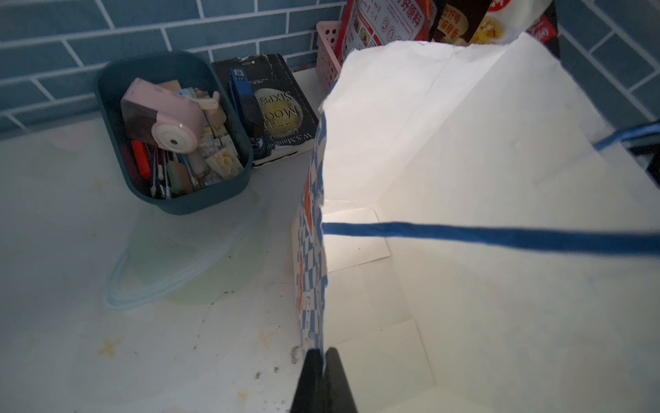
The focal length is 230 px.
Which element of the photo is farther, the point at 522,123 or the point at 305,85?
the point at 305,85

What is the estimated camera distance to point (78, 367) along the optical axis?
0.881ft

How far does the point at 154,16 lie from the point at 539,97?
0.476 meters

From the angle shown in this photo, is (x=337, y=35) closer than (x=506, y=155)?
No

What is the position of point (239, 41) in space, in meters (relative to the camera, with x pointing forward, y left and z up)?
(0.430, 0.156, 0.311)

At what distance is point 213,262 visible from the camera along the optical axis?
33.4cm

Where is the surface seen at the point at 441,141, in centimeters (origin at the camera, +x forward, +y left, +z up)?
(21.1, -10.8, 6.7)

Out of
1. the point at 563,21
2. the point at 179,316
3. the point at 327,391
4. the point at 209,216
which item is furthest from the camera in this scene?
the point at 563,21

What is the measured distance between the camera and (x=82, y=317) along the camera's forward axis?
285 mm

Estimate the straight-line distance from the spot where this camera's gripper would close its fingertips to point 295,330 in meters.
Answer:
0.251

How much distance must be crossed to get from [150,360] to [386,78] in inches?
14.80

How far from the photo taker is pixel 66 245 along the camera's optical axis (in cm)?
30.7

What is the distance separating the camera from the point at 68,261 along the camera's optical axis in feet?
0.989

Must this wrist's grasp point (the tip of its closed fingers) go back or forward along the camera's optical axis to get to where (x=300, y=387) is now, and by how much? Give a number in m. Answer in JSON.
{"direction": "back", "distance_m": 0.023}

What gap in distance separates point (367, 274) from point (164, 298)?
0.939 feet

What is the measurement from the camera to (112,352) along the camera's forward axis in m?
0.279

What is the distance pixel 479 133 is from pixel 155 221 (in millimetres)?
404

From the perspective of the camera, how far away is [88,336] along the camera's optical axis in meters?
0.280

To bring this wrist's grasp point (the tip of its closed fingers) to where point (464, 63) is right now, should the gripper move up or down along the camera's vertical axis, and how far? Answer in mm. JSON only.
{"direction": "up", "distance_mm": 146}

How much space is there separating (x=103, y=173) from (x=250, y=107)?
0.238m

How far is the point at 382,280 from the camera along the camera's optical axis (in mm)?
359

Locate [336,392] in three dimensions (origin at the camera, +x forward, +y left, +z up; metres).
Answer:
(0.070, -0.004, -0.049)

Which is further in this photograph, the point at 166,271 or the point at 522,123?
the point at 166,271

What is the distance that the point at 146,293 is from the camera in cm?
30.6

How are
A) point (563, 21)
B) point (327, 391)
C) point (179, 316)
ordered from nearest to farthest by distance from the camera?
point (327, 391)
point (179, 316)
point (563, 21)

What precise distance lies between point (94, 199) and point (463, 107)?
46.9 cm

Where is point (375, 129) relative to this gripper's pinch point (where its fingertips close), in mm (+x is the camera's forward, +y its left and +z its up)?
(92, -42, 119)
